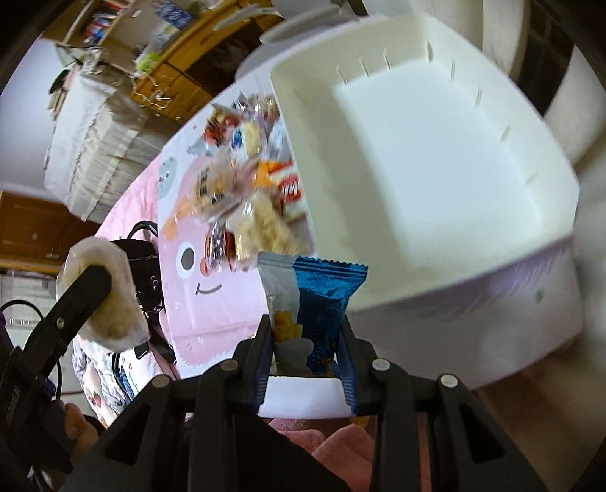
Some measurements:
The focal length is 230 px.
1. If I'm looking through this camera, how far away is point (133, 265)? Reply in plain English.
Depth: 23.4 inches.
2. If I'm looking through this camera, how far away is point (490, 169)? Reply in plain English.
Depth: 7.1 inches.
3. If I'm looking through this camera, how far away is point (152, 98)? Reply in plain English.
Depth: 35.6 inches.
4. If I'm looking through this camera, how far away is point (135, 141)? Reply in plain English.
Depth: 42.7 inches.
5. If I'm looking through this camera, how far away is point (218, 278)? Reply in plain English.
Depth: 13.6 inches.
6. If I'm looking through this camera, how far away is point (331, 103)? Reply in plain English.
Depth: 10.9 inches.
